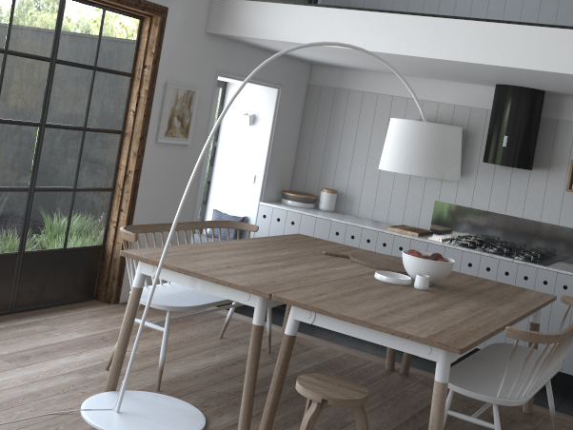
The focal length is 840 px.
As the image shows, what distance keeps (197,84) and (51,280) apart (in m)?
1.91

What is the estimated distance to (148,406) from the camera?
443 cm

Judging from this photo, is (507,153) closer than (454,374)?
No

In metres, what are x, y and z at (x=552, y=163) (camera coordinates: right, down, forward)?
(2.28, -0.45, 7.23)

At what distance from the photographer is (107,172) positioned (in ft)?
20.3

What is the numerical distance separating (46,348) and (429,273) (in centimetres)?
230

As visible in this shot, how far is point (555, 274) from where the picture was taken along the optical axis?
6.71 metres

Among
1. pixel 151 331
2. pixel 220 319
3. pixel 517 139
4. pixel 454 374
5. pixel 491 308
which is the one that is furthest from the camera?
pixel 517 139

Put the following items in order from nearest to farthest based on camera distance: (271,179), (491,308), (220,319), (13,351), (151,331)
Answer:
(491,308), (13,351), (151,331), (220,319), (271,179)

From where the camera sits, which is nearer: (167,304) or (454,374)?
(454,374)

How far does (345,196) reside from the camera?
8173mm

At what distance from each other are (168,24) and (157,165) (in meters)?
1.08

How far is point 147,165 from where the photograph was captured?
6.35 metres

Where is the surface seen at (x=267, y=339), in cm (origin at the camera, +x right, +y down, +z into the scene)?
(-12, 83, 578)

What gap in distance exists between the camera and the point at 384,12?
5.90 meters

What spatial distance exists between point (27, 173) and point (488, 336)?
315 centimetres

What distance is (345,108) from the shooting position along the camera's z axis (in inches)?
321

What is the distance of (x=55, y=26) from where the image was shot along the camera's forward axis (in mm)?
5425

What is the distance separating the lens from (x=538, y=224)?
24.0 ft

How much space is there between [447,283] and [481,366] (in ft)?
2.48

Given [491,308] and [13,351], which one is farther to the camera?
[13,351]

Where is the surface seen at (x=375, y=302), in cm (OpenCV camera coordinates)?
(44, 43, 425)

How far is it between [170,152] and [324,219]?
173 centimetres
